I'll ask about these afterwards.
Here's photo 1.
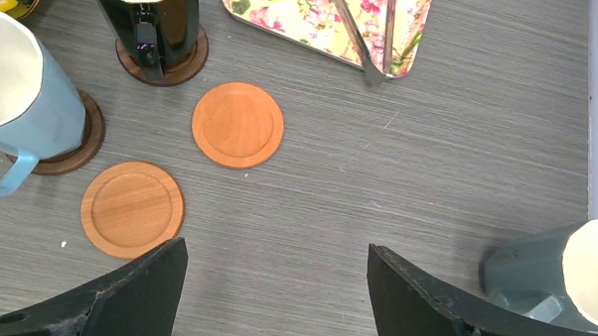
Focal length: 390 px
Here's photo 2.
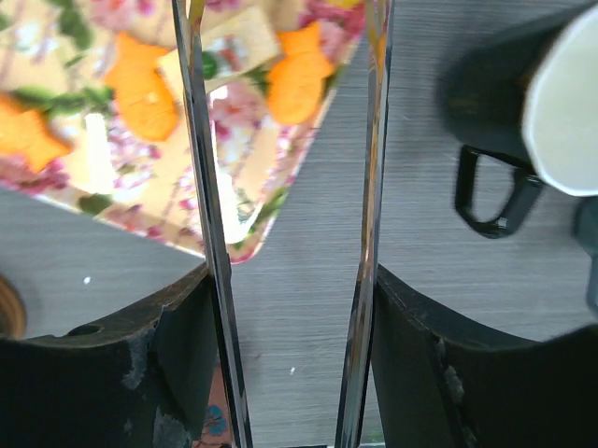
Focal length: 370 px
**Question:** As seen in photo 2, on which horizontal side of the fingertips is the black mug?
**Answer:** right

